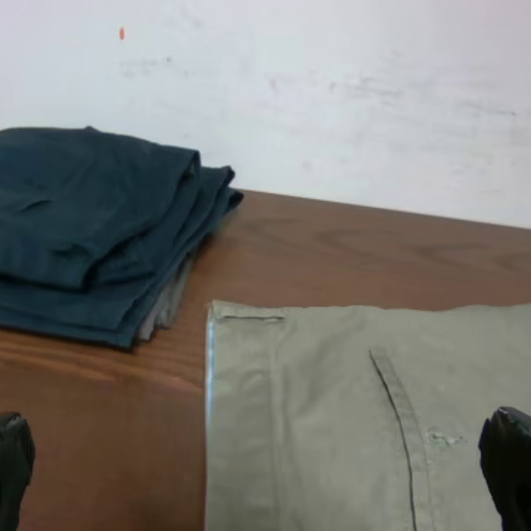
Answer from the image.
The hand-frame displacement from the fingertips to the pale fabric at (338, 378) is 54 mm to the right, 136 mm down and 184 mm forward.
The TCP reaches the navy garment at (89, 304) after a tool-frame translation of 120 mm to the left, 102 mm down and 222 mm forward.
